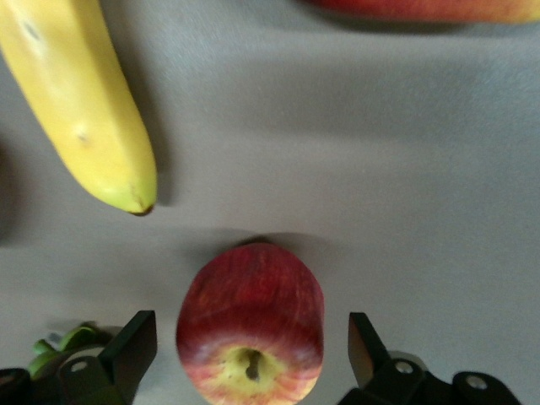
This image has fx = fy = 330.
If I drag the banana straight away from the apple, which way does it move in the image, left or right?
Answer:
Left
Someone faces the lens and wants the banana. Starting from the apple, which way should they reach, their left or right?
Answer:
Right
